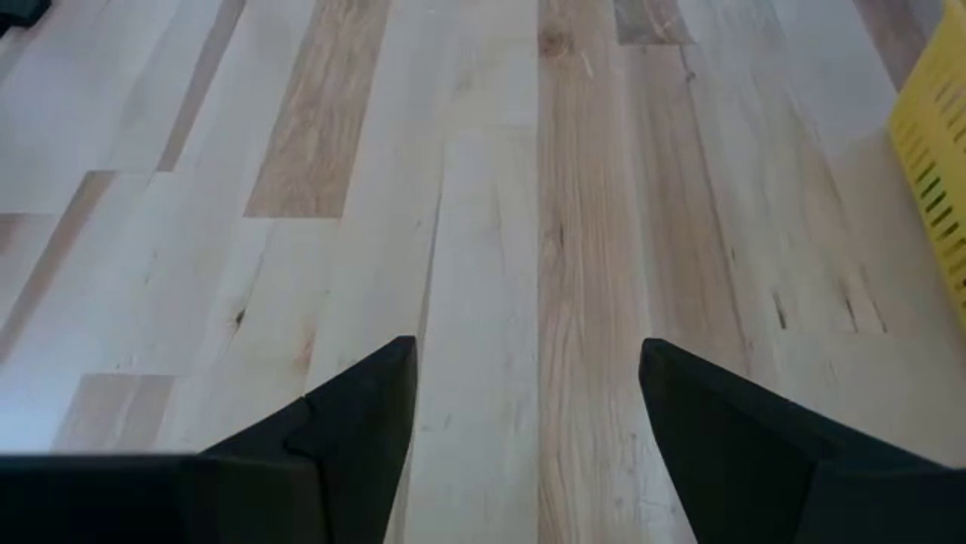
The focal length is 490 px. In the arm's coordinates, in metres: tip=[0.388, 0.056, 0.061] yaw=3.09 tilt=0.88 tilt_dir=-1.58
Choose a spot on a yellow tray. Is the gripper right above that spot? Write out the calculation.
Yellow tray: at (927, 123)
Where the gripper would land: (524, 429)
Gap right in the picture ≈ 0.166 m
Gap up in the picture ≈ 0.113 m
Picture right, in the arm's axes = (cos(yaw), sin(yaw)) = (cos(3.09), sin(3.09)) = (-0.999, 0.052)
Picture up, in the arm's axes = (-sin(yaw), cos(yaw)) = (-0.052, -0.999)
Move = gap right · picture right + gap up · picture up = 0.166 · (-0.999, 0.052) + 0.113 · (-0.052, -0.999) = (-0.172, -0.104) m
Target = tip + move = (0.388, 0.056) + (-0.172, -0.104) = (0.216, -0.048) m
Length of the move = √((-0.172)² + (-0.104)²) = 0.201 m
Lined up (within 0.02 m)? 0.201 ≥ 0.02, so no
